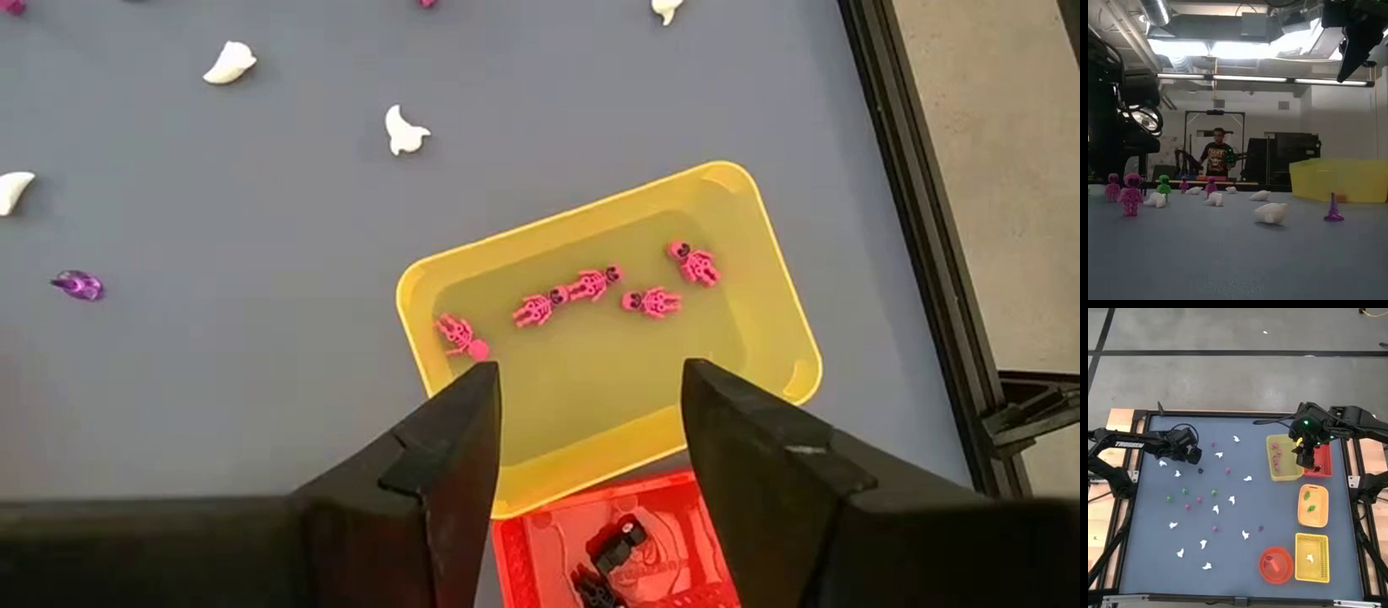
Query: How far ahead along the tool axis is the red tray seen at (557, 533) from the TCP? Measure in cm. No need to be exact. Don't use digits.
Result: fifteen centimetres
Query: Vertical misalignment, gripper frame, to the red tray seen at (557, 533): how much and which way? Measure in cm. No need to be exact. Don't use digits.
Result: down by eighteen centimetres
